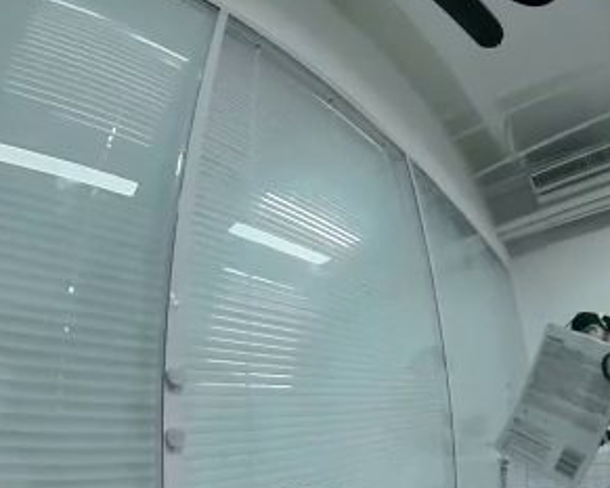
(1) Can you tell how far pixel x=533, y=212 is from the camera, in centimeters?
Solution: I'd say 296.9 cm.
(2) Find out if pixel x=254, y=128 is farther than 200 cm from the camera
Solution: no
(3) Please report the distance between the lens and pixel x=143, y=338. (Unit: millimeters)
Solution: Around 460 mm.
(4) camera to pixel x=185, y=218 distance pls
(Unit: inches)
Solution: It's roughly 23.6 in from the lens.
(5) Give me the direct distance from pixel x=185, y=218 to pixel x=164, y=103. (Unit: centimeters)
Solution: About 31.1 cm.
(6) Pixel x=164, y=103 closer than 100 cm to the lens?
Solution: yes
